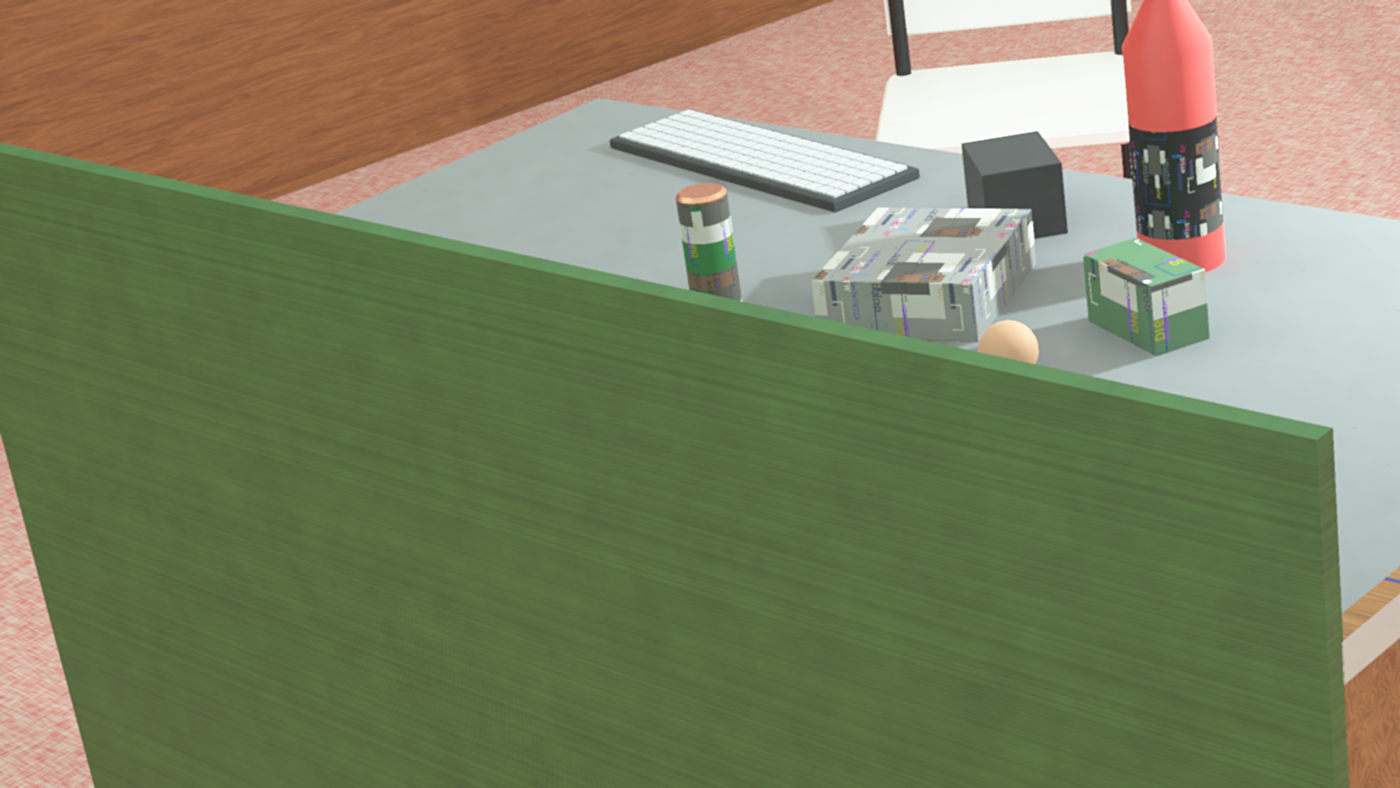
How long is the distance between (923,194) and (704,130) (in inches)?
15.02

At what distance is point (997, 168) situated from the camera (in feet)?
9.306

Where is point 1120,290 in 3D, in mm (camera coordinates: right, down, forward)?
(402, -99, 2557)

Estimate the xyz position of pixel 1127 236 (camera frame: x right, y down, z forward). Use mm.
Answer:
(452, -167, 2828)

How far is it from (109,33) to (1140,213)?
3.486m

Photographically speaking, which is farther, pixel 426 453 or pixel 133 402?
pixel 133 402

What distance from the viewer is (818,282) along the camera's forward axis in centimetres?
266.4

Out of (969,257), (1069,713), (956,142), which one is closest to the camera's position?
(1069,713)

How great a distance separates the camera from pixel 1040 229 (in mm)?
2854

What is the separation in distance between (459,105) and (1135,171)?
12.304ft

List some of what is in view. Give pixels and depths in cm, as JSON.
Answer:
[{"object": "box", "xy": [1017, 179], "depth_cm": 282.9}, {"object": "ball", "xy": [1010, 342], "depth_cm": 249.4}]

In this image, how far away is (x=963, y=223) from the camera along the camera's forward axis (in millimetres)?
2754

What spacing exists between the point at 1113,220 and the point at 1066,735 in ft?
3.310

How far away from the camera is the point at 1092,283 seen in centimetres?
260.2

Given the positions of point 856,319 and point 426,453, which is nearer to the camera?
point 426,453

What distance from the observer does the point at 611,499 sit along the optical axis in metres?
2.258

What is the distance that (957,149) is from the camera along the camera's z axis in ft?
14.151

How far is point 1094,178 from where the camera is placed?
9.859 feet
